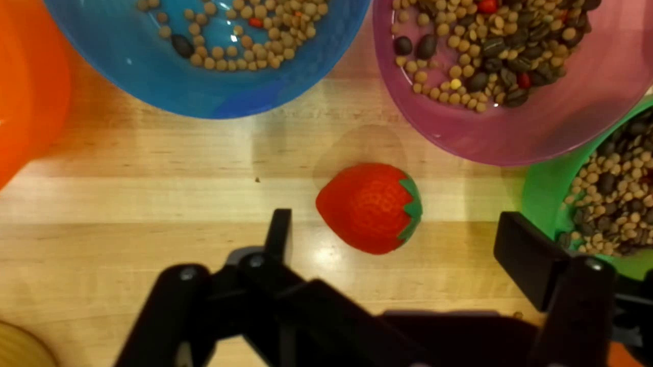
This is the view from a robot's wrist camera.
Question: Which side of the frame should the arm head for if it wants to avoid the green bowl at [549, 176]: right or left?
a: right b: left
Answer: b

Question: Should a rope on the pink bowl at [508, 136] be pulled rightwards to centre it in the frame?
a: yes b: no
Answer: b

